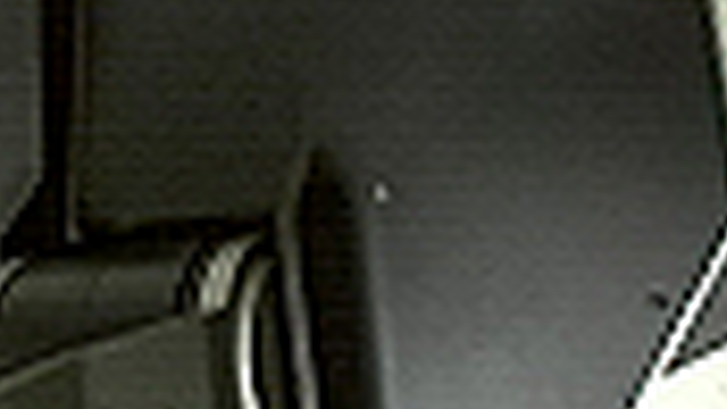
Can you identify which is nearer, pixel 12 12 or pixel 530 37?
pixel 530 37

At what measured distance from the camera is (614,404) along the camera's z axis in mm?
400

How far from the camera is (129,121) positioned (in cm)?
51.8

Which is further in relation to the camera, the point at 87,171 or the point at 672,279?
the point at 87,171

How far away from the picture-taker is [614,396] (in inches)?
15.76

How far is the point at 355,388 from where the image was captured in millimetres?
422

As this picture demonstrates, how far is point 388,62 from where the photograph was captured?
1.398ft

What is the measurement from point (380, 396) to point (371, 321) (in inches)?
1.58

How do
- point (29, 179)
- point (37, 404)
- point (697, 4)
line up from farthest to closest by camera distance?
point (29, 179) > point (697, 4) > point (37, 404)

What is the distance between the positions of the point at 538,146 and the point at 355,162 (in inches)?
3.91

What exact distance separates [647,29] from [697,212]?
0.10 meters

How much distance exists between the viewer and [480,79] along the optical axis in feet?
1.36

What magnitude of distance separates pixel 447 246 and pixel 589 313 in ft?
0.26

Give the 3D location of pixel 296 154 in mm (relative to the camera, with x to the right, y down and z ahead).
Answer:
(-39, -29, 431)

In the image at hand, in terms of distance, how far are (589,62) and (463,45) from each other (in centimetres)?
6.5

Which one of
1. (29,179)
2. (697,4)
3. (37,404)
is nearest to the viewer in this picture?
(37,404)

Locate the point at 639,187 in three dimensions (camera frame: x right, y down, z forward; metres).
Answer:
(0.139, -0.009, 0.400)

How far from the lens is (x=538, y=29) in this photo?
409 mm

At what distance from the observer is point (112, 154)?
1.704 ft

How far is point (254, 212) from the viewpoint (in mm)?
470

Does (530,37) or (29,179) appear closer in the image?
(530,37)

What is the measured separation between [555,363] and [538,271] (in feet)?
0.15

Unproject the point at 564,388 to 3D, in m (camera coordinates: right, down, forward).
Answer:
(0.101, 0.093, 0.405)
